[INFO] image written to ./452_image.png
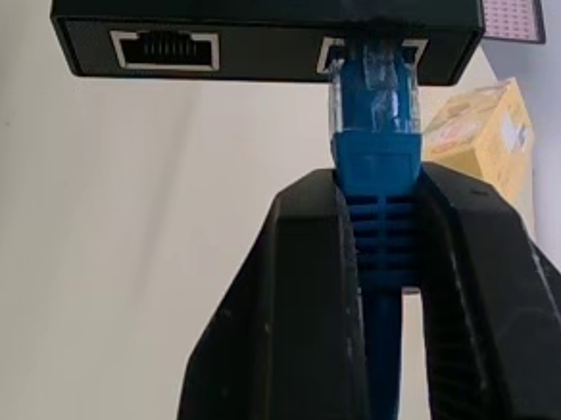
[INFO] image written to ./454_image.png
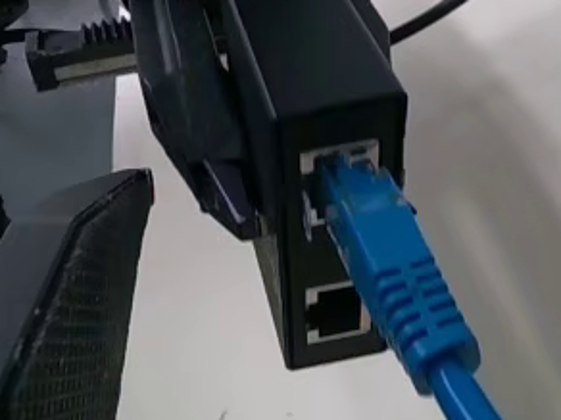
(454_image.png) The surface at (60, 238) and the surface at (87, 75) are 4 inches apart.
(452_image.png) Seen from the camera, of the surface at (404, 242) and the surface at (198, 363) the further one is the surface at (404, 242).
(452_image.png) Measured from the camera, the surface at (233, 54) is 4 inches away.
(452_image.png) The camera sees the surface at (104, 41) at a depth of 4 inches.
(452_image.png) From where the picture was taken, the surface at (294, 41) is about 4 inches away.
